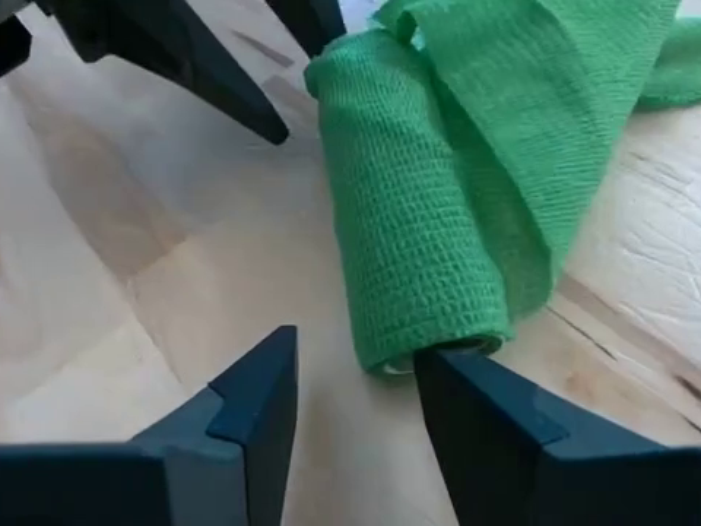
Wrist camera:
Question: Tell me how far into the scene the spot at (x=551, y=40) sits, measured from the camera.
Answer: From the viewpoint of this photo, the spot at (x=551, y=40) is 11.4 cm away.

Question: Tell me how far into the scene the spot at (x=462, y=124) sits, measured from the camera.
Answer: From the viewpoint of this photo, the spot at (x=462, y=124) is 11.4 cm away.

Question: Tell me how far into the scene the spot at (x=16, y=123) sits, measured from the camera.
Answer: From the viewpoint of this photo, the spot at (x=16, y=123) is 20.0 cm away.

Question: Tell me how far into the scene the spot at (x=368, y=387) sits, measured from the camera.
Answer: From the viewpoint of this photo, the spot at (x=368, y=387) is 11.6 cm away.

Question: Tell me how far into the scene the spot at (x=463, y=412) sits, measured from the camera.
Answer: From the viewpoint of this photo, the spot at (x=463, y=412) is 8.1 cm away.

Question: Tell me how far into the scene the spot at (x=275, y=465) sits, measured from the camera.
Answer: From the viewpoint of this photo, the spot at (x=275, y=465) is 7.7 cm away.

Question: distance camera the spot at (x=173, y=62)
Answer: The distance from the camera to the spot at (x=173, y=62) is 14.3 cm.

